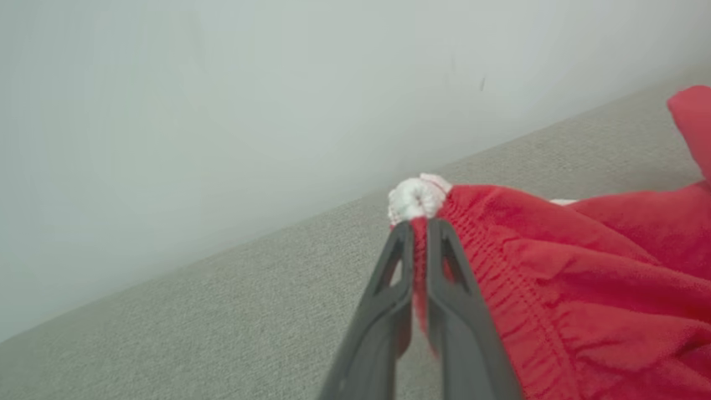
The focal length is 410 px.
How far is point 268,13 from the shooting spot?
401 millimetres

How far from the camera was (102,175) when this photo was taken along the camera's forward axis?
1.433ft

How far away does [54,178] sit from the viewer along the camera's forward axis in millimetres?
430

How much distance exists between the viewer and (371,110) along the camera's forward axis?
460 mm

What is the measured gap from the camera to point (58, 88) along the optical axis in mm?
396

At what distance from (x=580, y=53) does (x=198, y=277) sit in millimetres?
491

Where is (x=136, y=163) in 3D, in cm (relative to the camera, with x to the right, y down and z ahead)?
(-21.6, -3.6, 43.8)

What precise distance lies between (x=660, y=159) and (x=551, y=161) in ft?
0.251

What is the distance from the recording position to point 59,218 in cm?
44.8

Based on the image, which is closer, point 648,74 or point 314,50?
point 314,50

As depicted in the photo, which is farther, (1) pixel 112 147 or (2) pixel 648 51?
(2) pixel 648 51

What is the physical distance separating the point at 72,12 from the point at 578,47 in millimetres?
520

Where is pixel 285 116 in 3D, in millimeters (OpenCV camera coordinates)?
(-71, -87, 447)

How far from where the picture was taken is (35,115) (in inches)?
15.83

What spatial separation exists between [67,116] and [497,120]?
45.0cm

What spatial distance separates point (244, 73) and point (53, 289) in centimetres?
32.1

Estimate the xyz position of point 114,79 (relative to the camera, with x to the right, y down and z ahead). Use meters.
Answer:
(-0.216, -0.108, 0.402)

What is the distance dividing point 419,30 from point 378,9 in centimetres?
4.9

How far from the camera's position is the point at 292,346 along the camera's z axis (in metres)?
0.218

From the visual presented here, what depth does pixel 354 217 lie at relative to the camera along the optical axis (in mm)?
311
